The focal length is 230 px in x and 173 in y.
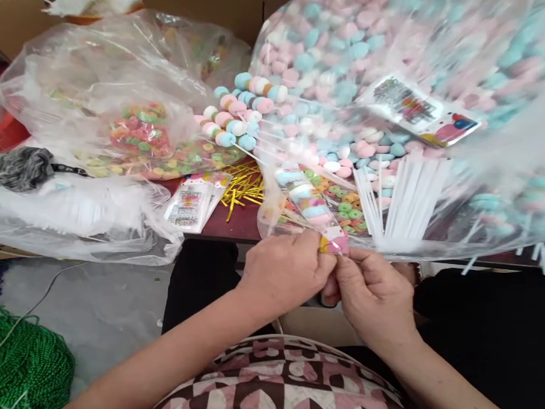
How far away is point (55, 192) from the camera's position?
318 millimetres

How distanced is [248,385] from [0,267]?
1.355 m

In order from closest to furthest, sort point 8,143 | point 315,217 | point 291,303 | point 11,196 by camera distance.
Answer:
point 291,303 → point 315,217 → point 11,196 → point 8,143

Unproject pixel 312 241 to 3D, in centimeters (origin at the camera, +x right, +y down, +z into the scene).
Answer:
(3.7, 4.8, 22.8)

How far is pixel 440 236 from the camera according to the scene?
340 millimetres

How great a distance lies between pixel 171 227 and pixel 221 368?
22.1 cm

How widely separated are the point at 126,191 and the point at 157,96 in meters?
0.181

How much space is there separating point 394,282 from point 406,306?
0.092ft

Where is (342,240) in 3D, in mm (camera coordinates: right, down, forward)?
(65, 47, 231)

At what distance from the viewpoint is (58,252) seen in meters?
0.257

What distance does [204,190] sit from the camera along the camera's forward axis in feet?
1.210

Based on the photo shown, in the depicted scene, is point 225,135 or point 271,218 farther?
point 225,135

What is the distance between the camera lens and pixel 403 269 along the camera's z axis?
2.186ft

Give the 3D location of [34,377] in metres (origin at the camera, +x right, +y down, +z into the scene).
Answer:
(-0.741, 0.715, 0.544)

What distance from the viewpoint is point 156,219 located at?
0.991 feet

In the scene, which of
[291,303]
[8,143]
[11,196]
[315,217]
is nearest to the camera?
[291,303]

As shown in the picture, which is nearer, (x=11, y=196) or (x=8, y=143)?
(x=11, y=196)

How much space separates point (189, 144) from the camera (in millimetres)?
372

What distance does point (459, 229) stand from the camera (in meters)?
0.340

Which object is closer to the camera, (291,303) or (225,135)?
(291,303)

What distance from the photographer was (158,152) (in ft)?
1.174

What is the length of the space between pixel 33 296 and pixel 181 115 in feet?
3.756

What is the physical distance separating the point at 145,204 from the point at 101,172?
113 mm
